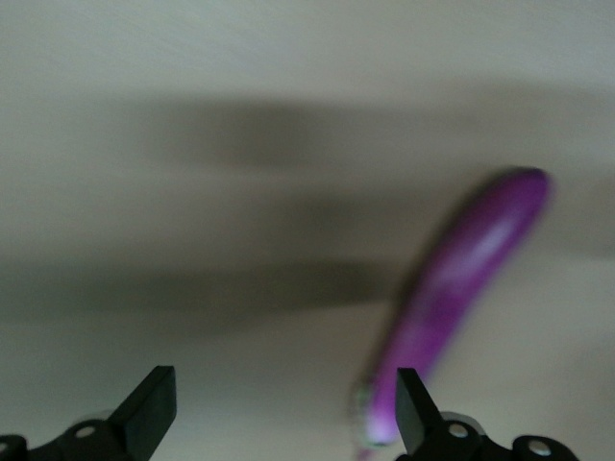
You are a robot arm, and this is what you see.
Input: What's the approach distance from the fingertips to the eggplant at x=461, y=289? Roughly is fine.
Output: 7 cm.
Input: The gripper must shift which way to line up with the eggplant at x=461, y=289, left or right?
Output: Right.
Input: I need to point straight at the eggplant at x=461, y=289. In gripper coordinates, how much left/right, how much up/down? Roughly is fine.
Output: Right: 10 cm, up: 2 cm.
